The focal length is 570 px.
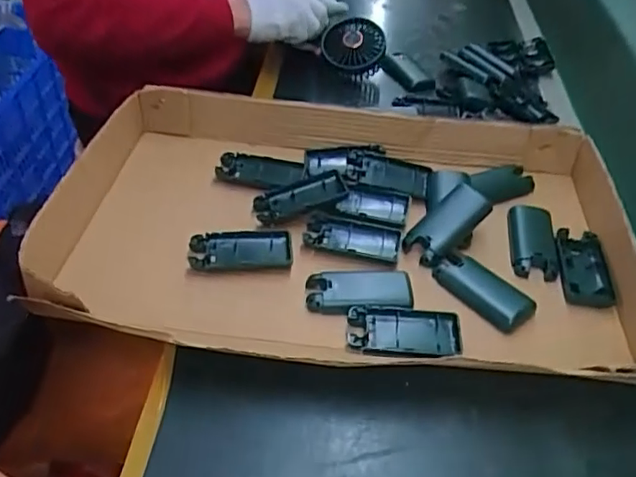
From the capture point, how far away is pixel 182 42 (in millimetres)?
775

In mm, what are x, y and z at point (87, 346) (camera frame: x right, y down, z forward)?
(-245, 115, 615)

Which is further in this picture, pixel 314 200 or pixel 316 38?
pixel 316 38

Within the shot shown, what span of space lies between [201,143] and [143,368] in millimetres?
257

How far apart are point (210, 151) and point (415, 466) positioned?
399 millimetres

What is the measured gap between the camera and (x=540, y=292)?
1.715ft

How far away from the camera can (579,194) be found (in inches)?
23.34

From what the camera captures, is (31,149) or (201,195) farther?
(31,149)

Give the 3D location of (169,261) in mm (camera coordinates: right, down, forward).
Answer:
(-135, 21, 524)

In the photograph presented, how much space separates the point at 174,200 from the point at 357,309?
0.23m

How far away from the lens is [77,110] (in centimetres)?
88.7

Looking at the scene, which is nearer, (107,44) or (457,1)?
(107,44)

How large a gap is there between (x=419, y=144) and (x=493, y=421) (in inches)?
13.14

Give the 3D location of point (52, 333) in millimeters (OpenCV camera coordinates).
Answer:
(-281, 101, 614)

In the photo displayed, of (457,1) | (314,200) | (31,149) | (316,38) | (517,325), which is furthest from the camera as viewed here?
(31,149)

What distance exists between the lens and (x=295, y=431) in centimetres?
42.2

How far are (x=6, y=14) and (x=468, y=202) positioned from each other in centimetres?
147.5

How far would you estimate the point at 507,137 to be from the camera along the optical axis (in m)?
0.64

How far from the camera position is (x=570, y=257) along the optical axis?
1.811ft

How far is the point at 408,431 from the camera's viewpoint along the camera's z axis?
42.6cm

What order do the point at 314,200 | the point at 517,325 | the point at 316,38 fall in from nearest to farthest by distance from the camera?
the point at 517,325 < the point at 314,200 < the point at 316,38

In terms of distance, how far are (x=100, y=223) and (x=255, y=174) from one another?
0.539 ft

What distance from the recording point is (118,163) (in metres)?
0.63
